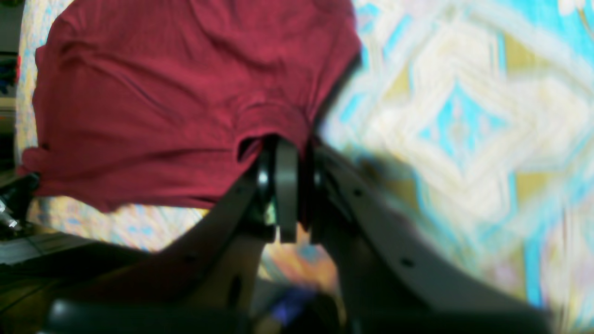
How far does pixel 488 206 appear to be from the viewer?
0.113 metres

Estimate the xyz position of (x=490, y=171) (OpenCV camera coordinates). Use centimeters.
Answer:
(8.5, 0.2, 11.1)

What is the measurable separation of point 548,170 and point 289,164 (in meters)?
0.104

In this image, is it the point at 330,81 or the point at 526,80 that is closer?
the point at 526,80

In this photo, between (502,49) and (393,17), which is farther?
(393,17)

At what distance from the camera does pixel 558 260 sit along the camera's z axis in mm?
102

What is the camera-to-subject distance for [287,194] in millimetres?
92

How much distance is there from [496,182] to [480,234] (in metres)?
0.025

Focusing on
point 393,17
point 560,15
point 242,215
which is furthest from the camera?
point 393,17

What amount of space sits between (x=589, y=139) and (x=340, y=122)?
100mm

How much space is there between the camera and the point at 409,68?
0.124 metres

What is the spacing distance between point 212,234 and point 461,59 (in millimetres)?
125

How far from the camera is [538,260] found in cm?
10.5

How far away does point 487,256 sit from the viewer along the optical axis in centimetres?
11.5

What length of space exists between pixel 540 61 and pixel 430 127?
0.149ft

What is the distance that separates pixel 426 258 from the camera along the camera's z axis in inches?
2.26

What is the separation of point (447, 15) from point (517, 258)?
0.368 ft

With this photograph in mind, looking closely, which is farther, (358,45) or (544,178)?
(358,45)

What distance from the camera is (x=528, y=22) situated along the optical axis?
0.326 ft

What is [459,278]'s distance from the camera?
0.052 metres

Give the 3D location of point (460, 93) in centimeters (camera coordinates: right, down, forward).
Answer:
(7.4, -3.4, 11.4)

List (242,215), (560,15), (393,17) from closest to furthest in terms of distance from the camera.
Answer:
(242,215), (560,15), (393,17)

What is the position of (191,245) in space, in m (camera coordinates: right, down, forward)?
(-0.025, 0.019, 0.061)
